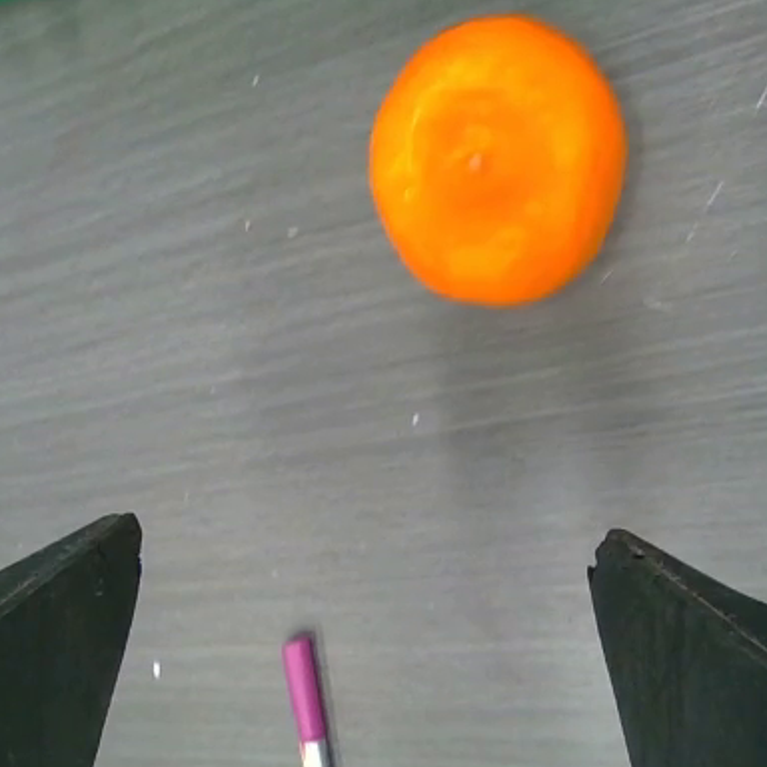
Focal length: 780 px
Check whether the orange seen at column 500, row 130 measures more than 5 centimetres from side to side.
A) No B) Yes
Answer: B) Yes
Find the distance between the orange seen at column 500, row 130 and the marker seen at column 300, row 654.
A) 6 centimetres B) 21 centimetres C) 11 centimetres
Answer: B) 21 centimetres
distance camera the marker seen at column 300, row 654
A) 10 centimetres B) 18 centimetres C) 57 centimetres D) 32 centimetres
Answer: D) 32 centimetres
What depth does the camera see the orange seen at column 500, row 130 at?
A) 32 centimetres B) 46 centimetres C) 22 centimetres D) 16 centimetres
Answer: C) 22 centimetres
